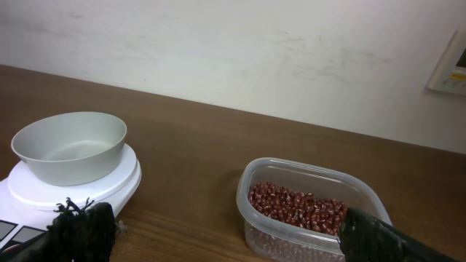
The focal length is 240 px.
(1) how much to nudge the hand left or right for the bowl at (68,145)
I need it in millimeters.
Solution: Left by 232 mm
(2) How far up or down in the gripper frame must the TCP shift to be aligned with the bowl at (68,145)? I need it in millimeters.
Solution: Down by 87 mm
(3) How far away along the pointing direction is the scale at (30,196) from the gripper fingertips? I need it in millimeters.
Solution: 134 mm
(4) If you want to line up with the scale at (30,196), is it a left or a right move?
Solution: Left
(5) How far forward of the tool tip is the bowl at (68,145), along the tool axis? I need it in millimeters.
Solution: 221 mm
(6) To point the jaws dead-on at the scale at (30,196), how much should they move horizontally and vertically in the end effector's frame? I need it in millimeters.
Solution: Left by 225 mm; down by 105 mm
